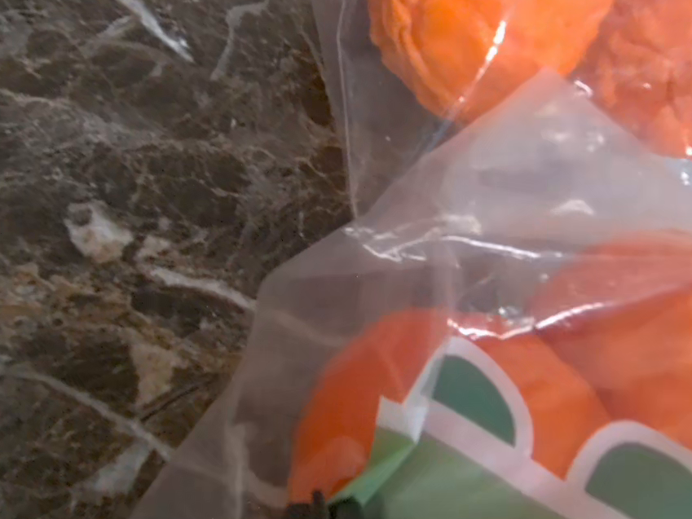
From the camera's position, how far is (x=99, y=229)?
141 mm

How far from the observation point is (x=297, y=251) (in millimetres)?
163

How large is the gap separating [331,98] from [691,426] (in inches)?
4.89

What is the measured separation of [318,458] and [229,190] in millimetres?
84

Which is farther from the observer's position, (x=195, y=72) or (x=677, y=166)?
(x=677, y=166)

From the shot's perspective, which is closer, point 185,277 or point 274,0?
point 185,277

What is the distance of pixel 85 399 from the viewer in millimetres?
135

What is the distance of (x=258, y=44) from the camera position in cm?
16.7

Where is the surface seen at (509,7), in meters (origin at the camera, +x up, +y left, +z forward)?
(0.060, -0.041, 0.137)

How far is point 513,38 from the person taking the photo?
5.51 inches

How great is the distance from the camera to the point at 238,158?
0.160 meters

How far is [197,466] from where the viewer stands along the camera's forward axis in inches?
5.65

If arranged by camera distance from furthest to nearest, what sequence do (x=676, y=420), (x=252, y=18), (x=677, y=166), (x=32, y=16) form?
(x=677, y=166), (x=252, y=18), (x=32, y=16), (x=676, y=420)

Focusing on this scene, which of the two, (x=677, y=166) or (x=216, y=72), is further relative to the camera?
(x=677, y=166)

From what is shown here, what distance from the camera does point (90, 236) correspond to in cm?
14.0

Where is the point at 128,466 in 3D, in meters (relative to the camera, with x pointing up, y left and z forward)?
(-0.048, 0.055, 0.138)

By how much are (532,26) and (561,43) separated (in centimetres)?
1.1

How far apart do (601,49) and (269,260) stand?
11.8 cm

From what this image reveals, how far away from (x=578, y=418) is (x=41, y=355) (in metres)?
0.121

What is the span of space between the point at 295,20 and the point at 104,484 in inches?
5.39

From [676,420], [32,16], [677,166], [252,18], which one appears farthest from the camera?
[677,166]

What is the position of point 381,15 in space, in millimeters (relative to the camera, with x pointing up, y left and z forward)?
(64, -9, 149)

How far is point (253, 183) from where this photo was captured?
0.161 metres
